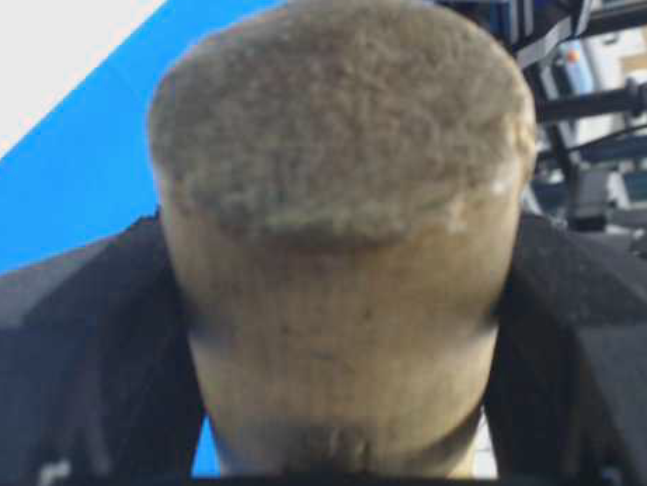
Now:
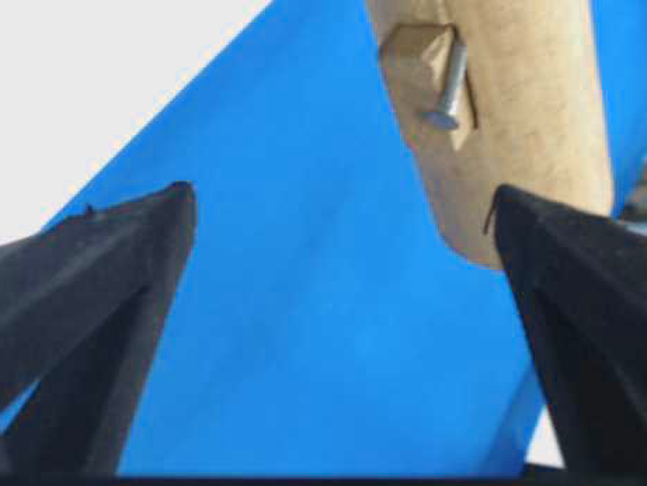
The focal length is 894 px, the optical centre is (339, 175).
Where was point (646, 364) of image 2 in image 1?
on the gripper
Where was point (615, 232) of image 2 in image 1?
on the gripper
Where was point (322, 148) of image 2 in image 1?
hidden
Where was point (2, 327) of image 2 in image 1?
on the gripper
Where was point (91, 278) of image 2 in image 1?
on the gripper
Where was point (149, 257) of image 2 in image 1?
on the gripper
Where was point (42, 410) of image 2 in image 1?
on the gripper
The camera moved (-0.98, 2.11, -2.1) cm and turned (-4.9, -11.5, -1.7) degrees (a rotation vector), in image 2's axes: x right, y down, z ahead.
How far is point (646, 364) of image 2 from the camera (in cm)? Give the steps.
Match in image 1: it moves with the camera, so can't triangulate
Depth ≈ 10.0 cm
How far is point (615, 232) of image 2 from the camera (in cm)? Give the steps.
Match in image 1: it moves with the camera, so can't triangulate
Depth ≈ 13.0 cm
